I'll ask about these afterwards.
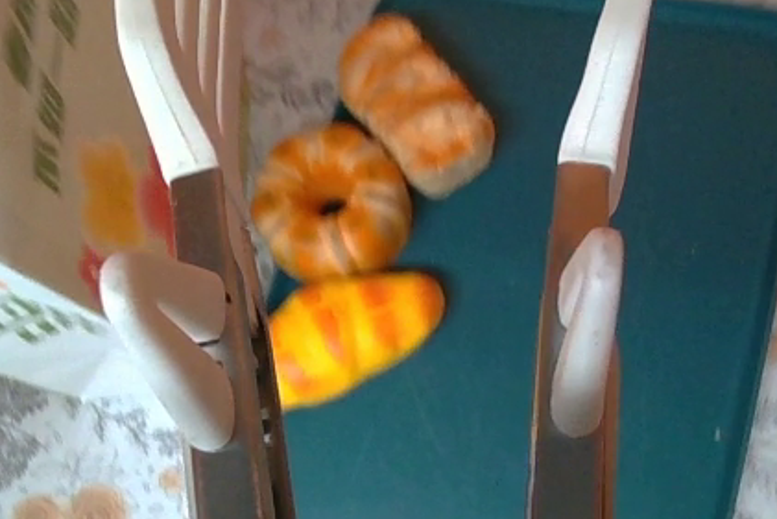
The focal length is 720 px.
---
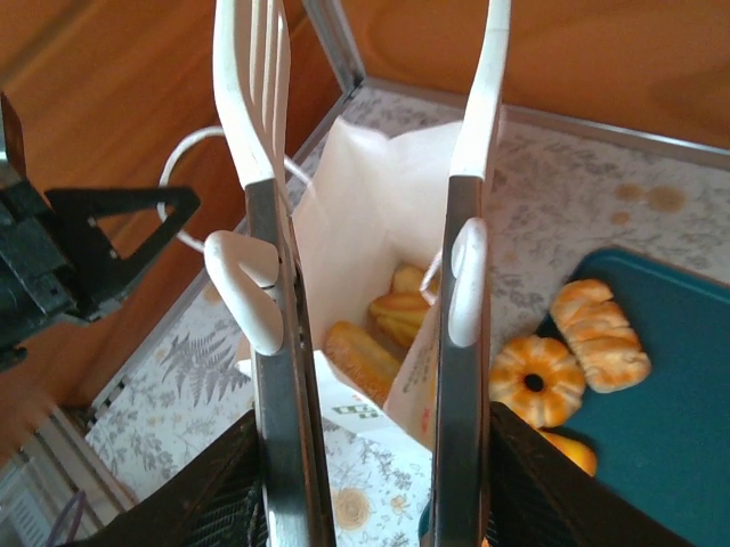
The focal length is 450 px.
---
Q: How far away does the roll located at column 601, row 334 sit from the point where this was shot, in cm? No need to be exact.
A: It's 42 centimeters away.
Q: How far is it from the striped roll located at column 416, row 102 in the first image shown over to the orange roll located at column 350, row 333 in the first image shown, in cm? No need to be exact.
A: Estimated: 13 centimeters.
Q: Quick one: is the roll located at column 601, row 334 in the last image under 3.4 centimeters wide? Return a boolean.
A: False
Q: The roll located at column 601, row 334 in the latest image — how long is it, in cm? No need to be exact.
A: I'd put the roll located at column 601, row 334 in the latest image at 11 centimeters.
